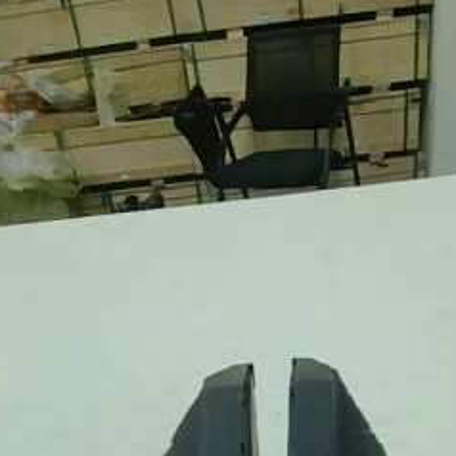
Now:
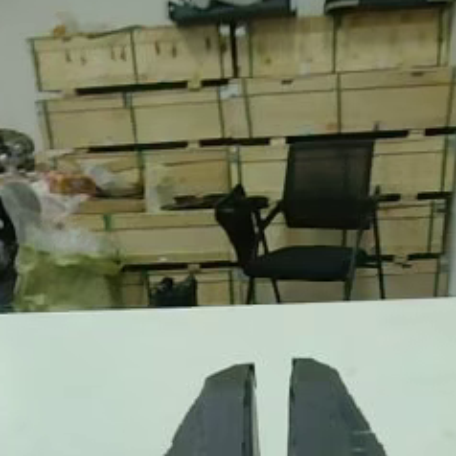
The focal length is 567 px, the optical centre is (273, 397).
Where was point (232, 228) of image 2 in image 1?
[195, 137]
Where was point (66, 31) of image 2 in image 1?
out of view
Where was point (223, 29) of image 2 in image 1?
out of view
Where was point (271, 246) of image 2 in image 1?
[238, 153]
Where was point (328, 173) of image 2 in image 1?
[293, 66]
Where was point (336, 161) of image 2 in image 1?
[300, 53]
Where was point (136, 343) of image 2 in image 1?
[96, 256]
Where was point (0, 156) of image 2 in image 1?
out of view
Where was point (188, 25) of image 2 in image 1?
out of view
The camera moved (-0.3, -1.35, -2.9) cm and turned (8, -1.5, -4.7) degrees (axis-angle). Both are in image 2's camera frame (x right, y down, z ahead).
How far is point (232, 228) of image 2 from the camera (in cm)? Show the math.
In image 1: (195, 137)
Lens distortion: small
Without the rotation = (195, 137) rotated by (-8, 1.5, 4.7) degrees = (231, 224)
Disparity in y = 224 − 228 = -4 px, too small to triangulate
Depth ≈ 235.1 cm
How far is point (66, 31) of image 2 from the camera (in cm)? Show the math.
In image 1: out of view, so can't triangulate
Depth ≈ 261.2 cm
